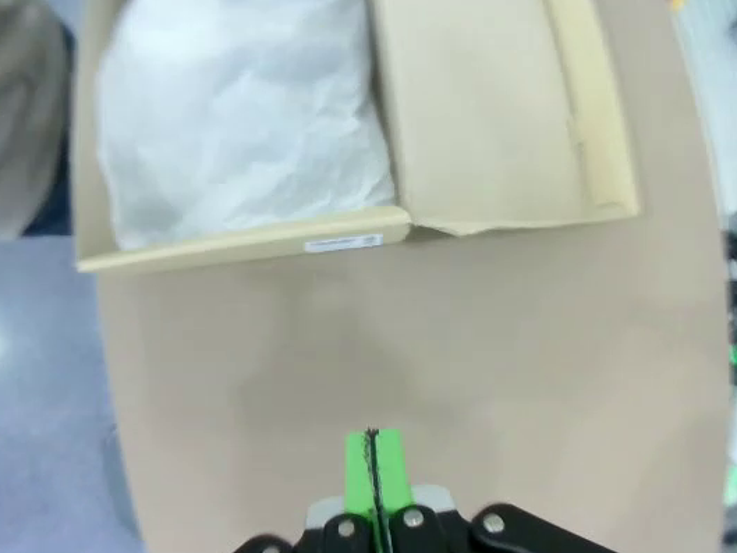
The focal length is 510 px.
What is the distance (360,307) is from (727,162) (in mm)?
557

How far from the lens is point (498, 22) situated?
364 mm

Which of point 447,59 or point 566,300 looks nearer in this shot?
point 447,59

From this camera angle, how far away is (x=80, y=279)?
4.203 feet

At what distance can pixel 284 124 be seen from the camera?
314 mm

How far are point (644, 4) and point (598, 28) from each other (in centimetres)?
12.1

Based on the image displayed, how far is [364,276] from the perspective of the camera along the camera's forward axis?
413 mm

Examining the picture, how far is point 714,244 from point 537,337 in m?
0.220

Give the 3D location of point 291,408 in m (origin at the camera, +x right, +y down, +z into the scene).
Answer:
(-0.063, 0.110, 0.408)

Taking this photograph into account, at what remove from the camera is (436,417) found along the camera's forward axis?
0.413 meters

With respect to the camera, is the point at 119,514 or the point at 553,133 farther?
the point at 119,514

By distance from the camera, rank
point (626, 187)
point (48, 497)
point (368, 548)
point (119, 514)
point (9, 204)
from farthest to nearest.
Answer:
point (48, 497), point (119, 514), point (9, 204), point (626, 187), point (368, 548)

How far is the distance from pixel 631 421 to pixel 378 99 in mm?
362

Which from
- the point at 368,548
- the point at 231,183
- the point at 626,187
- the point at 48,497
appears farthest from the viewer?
the point at 48,497

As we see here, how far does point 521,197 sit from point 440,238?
3.53 inches

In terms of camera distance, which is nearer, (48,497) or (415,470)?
(415,470)

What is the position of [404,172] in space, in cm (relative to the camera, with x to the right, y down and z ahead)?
(2.2, -6.2, 29.4)

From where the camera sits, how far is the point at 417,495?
0.114 meters

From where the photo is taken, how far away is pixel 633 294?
1.382ft

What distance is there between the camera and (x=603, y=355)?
41.9 cm

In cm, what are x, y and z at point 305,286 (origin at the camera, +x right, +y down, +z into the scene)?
(-5.1, 0.8, 41.1)

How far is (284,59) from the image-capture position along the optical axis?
1.046 ft

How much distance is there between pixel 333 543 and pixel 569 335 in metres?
0.373
